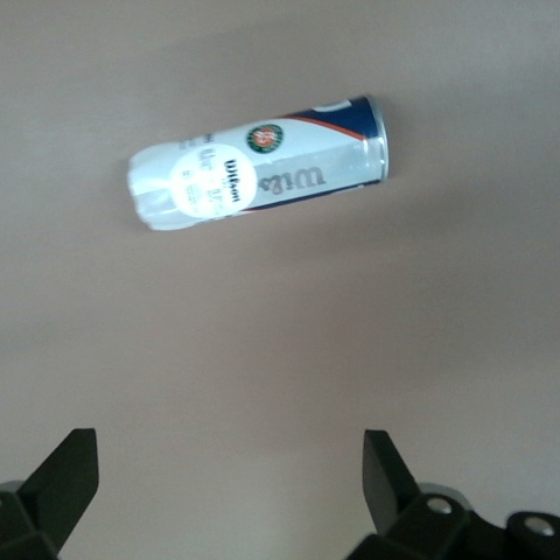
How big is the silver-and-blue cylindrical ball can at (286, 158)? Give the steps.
Real size ≈ 21.2 cm
Edge pixels: (131, 196), (386, 135)
Size in the image = sqrt((386 - 131)^2 + (196 - 135)^2) = 262 px
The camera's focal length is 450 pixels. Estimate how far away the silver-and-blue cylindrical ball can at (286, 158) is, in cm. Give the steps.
Distance = focal length * real size / size in the image = 450 * 21.2 / 262 = 36.4 cm
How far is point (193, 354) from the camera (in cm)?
49.5
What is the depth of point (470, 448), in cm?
53.4
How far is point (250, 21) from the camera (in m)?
0.39
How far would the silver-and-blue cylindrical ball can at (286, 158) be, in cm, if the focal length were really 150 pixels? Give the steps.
Distance = focal length * real size / size in the image = 150 * 21.2 / 262 = 12.1 cm
